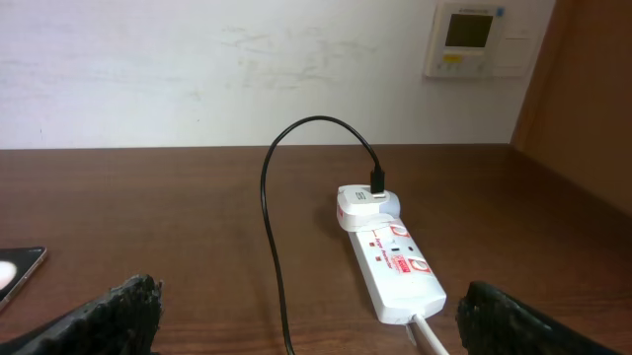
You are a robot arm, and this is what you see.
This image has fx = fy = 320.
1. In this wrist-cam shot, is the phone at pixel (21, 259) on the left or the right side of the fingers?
left
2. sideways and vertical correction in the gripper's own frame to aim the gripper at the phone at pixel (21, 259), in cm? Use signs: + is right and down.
[-29.9, 14.1]
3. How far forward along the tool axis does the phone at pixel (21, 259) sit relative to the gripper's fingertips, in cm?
18.6
